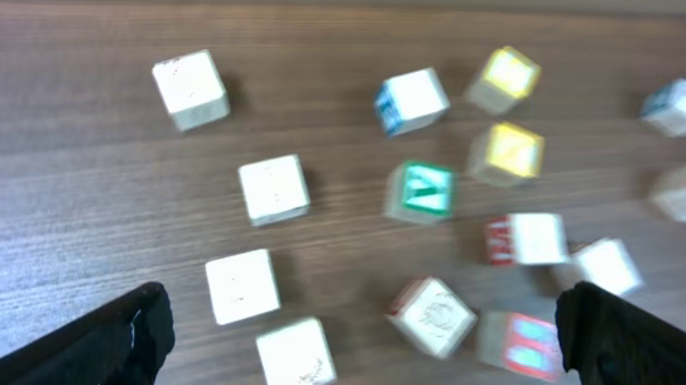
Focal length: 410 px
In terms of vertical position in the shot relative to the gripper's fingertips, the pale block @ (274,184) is further up.
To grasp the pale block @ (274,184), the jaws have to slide left.
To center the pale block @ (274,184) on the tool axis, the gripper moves 5.2 centimeters to the left and 3.7 centimeters down.
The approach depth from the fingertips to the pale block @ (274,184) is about 12.0 centimeters.
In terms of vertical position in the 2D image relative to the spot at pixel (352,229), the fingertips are further down.
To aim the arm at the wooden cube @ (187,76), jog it 10.2 centimeters to the left and 1.3 centimeters up.
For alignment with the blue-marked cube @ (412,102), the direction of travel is right.
